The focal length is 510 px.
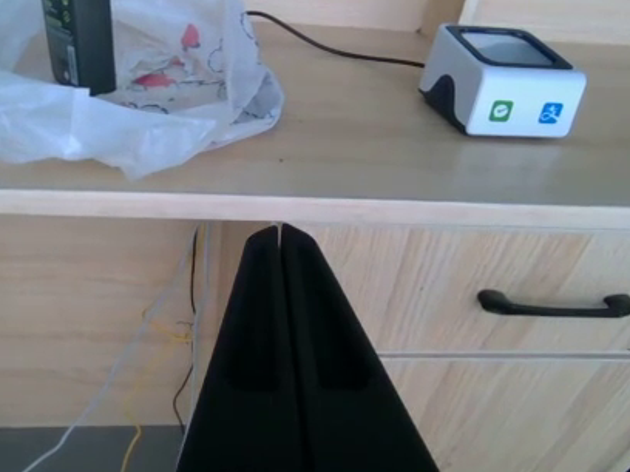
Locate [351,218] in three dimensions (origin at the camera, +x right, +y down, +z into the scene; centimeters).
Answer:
(2.1, -1.1, 32.6)

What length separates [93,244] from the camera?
78.4cm

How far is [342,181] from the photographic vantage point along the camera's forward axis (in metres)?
0.346

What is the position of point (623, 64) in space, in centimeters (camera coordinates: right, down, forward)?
(39.0, -22.0, 71.6)

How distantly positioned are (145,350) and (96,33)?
28.08 inches

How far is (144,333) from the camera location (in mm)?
921

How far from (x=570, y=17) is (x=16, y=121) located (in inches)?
30.53

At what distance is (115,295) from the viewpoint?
854mm

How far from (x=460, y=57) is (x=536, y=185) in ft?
0.492

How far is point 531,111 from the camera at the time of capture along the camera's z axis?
0.464 meters

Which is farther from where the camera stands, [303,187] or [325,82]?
[325,82]

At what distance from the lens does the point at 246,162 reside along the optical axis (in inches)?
13.79

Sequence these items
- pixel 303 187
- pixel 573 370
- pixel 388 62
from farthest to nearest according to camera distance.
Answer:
1. pixel 388 62
2. pixel 573 370
3. pixel 303 187

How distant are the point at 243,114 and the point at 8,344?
78.2cm

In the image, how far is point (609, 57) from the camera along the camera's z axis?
2.427ft

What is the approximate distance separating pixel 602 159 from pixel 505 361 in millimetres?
183

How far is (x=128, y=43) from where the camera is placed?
46.6cm

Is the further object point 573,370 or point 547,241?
point 573,370

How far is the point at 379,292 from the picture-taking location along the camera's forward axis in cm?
35.7

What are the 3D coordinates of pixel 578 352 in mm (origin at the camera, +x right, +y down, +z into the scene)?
(217, 99, 448)

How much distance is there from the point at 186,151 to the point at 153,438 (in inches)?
37.10

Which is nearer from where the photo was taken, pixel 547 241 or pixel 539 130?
pixel 547 241

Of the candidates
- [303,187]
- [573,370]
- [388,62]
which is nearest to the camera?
[303,187]
